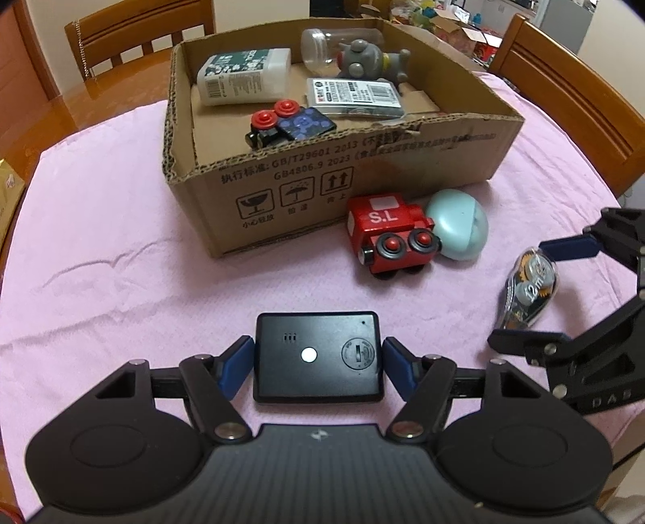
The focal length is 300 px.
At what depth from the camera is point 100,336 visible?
0.158 m

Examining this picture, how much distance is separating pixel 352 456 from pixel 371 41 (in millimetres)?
371

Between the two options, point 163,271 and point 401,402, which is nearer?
point 401,402

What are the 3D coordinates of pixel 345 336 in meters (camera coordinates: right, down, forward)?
(0.013, 0.033, 0.146)

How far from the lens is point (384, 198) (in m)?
0.184

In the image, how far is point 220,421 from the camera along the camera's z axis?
0.206ft

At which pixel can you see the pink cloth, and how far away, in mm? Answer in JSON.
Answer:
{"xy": [120, 250], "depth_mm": 188}

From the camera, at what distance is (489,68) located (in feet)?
1.448

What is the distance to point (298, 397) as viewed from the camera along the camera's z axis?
0.441 feet

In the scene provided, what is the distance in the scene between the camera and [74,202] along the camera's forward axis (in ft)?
0.687

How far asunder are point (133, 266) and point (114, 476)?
6.98 inches

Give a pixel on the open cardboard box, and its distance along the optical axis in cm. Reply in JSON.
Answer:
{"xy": [363, 177], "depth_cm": 17.0}

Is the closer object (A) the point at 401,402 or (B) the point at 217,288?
(A) the point at 401,402

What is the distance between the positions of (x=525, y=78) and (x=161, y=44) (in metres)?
0.848

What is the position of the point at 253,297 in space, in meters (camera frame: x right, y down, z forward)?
(-0.039, 0.016, 0.178)

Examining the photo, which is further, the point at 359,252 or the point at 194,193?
the point at 359,252

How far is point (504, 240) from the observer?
0.207m

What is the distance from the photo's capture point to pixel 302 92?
0.264 meters

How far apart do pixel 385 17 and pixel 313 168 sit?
3.796 m
